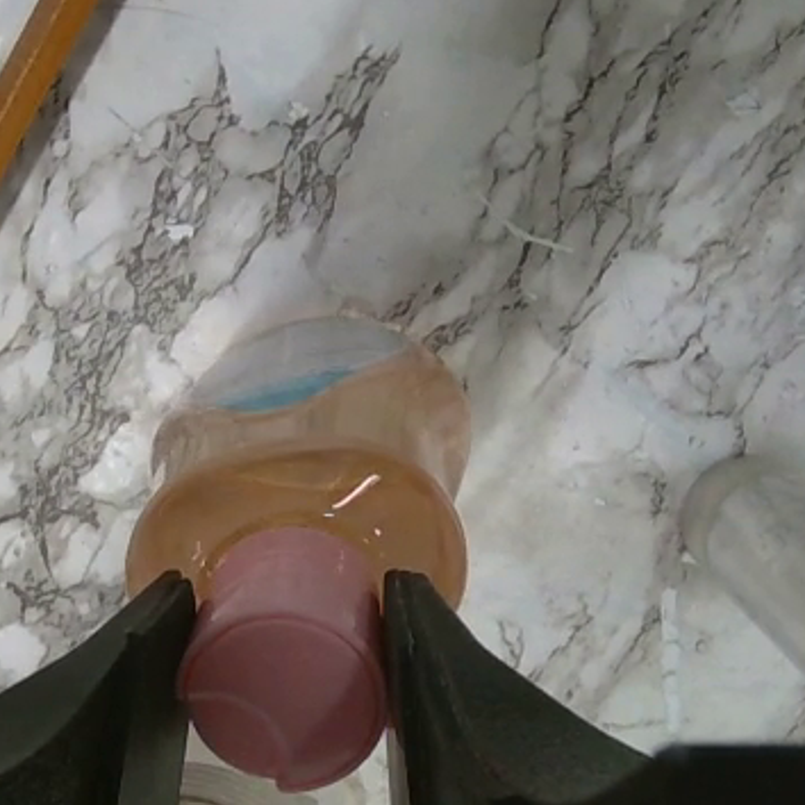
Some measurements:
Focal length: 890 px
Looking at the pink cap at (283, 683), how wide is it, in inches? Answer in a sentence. A gripper closing on the pink cap at (283, 683) needs an opening of about 1.1 inches.
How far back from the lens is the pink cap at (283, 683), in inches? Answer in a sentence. The depth at the pink cap at (283, 683) is 4.9 inches.
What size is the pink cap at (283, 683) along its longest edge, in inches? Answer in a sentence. The physical length of the pink cap at (283, 683) comes to roughly 1.5 inches.
